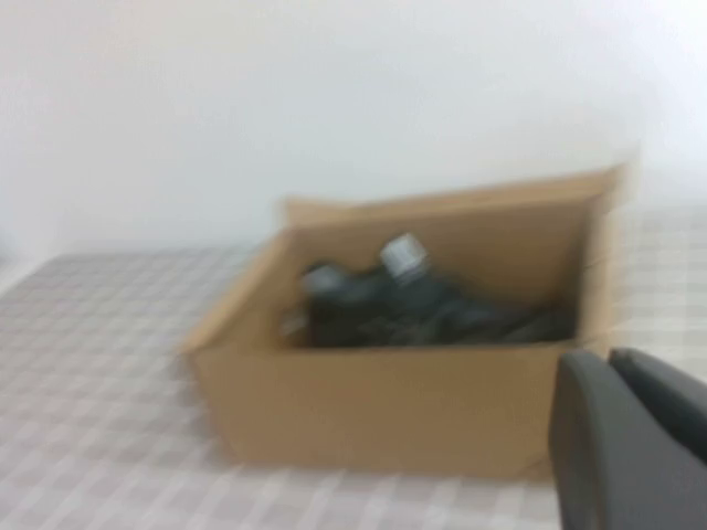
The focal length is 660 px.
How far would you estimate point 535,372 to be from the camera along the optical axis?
1.430 ft

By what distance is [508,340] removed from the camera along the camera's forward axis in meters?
0.572

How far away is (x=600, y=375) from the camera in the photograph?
0.097 meters

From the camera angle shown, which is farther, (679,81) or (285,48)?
(285,48)

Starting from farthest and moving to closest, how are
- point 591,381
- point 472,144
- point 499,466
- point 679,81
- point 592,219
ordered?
1. point 472,144
2. point 679,81
3. point 592,219
4. point 499,466
5. point 591,381

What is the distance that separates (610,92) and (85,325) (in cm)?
71.1

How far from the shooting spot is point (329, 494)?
0.525 meters

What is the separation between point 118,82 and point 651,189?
2.315 feet

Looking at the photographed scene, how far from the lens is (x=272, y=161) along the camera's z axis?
36.25 inches

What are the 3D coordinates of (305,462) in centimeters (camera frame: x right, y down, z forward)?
(-3.3, 15.8, 55.6)

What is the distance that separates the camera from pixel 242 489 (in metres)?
0.554

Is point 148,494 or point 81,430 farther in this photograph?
point 81,430

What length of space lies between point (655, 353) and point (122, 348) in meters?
0.594

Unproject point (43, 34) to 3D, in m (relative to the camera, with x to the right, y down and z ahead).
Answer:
(-0.417, -0.331, 0.930)

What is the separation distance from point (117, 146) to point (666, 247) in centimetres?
75.9

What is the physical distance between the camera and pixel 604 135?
73.8cm

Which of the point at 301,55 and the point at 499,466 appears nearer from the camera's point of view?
the point at 499,466

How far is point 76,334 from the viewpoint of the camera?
888mm

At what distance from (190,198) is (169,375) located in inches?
14.08

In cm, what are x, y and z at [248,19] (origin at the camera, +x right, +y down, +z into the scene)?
(-11.6, -30.7, 80.8)

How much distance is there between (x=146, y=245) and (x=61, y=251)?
186 mm

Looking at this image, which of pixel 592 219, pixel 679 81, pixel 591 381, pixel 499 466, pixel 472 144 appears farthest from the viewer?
pixel 472 144

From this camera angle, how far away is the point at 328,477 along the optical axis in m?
0.541
